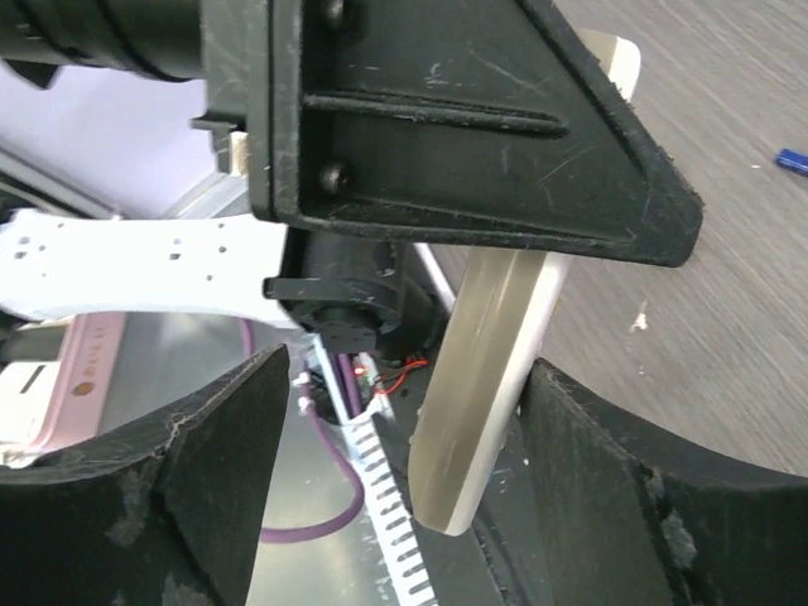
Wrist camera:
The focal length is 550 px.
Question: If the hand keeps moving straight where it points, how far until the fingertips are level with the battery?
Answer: 202 mm

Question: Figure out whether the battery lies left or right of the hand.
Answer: Right

